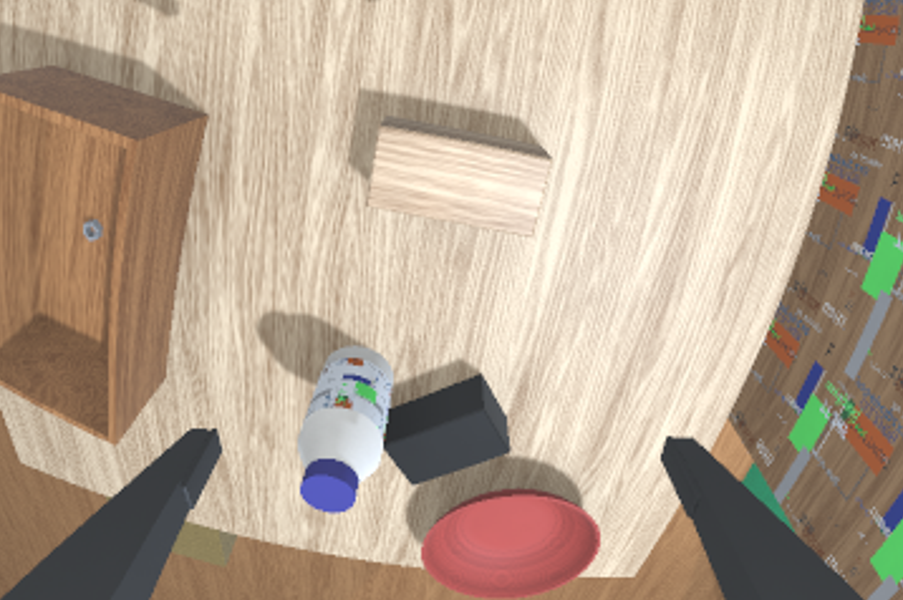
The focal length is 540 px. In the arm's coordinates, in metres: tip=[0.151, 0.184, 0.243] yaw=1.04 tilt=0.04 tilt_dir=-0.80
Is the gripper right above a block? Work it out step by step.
Block: pixel (457, 175)
Spot straight below the gripper: (449, 195)
Gap right in the image: about 0.004 m
Gap up in the image: about 0.011 m
Image right, in the arm's axes = (cos(yaw), sin(yaw)) = (cos(1.04), sin(1.04)) = (0.506, 0.862)
Image up, in the arm's axes = (-sin(yaw), cos(yaw)) = (-0.862, 0.506)
Move = gap right * image right + gap up * image up = 0.004 * (0.506, 0.862) + 0.011 * (-0.862, 0.506) = (-0.007, 0.009) m
Goal = tip + move = (0.151, 0.184) + (-0.007, 0.009) = (0.144, 0.193) m
Distance to move = sqrt((-0.007)^2 + 0.009^2) = 0.011 m
Lined up (within 0.02 m)? 0.011 < 0.02, so yes
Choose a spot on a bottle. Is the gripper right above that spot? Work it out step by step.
Bottle: pixel (344, 427)
Spot straight below the gripper: (449, 195)
Gap right in the image: about -0.054 m
Gap up in the image: about -0.119 m
Image right, in the arm's axes = (cos(yaw), sin(yaw)) = (cos(1.04), sin(1.04)) = (0.506, 0.862)
Image up, in the arm's axes = (-sin(yaw), cos(yaw)) = (-0.862, 0.506)
Move = gap right * image right + gap up * image up = -0.054 * (0.506, 0.862) + (-0.119) * (-0.862, 0.506) = (0.075, -0.107) m
Goal = tip + move = (0.151, 0.184) + (0.075, -0.107) = (0.226, 0.077) m
Distance to move = sqrt(0.075^2 + (-0.107)^2) = 0.131 m
Lined up (within 0.02 m)? 0.131 >= 0.02, so no
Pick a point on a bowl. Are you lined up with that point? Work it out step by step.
Bowl: pixel (510, 543)
Spot straight below the gripper: (449, 195)
Gap right in the image: about 0.061 m
Gap up in the image: about -0.320 m
Image right, in the arm's axes = (cos(yaw), sin(yaw)) = (cos(1.04), sin(1.04)) = (0.506, 0.862)
Image up, in the arm's axes = (-sin(yaw), cos(yaw)) = (-0.862, 0.506)
Move = gap right * image right + gap up * image up = 0.061 * (0.506, 0.862) + (-0.320) * (-0.862, 0.506) = (0.307, -0.109) m
Goal = tip + move = (0.151, 0.184) + (0.307, -0.109) = (0.458, 0.075) m
Distance to move = sqrt(0.307^2 + (-0.109)^2) = 0.326 m
Lined up (within 0.02 m)? 0.326 >= 0.02, so no
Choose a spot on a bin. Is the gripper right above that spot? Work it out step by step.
Bin: pixel (49, 250)
Spot straight below the gripper: (449, 195)
Gap right in the image: about -0.298 m
Gap up in the image: about -0.053 m
Image right, in the arm's axes = (cos(yaw), sin(yaw)) = (cos(1.04), sin(1.04)) = (0.506, 0.862)
Image up, in the arm's axes = (-sin(yaw), cos(yaw)) = (-0.862, 0.506)
Move = gap right * image right + gap up * image up = -0.298 * (0.506, 0.862) + (-0.053) * (-0.862, 0.506) = (-0.105, -0.284) m
Goal = tip + move = (0.151, 0.184) + (-0.105, -0.284) = (0.046, -0.100) m
Distance to move = sqrt((-0.105)^2 + (-0.284)^2) = 0.303 m
Lined up (within 0.02 m)? 0.303 >= 0.02, so no
